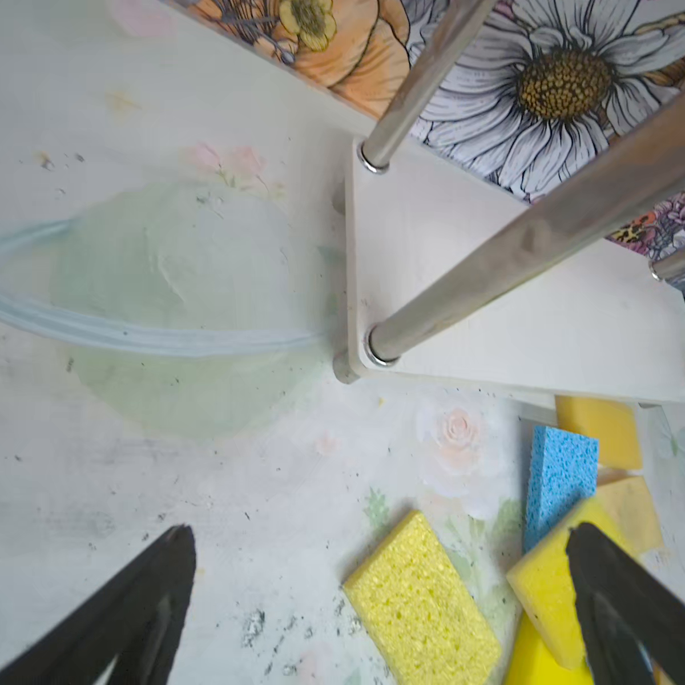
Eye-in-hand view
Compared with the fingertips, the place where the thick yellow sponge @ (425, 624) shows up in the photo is lower.
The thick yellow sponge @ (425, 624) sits 278 mm from the camera.
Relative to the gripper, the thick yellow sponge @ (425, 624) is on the right.
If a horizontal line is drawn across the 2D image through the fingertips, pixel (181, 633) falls below it.
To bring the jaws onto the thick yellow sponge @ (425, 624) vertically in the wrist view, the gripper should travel 214 mm down.
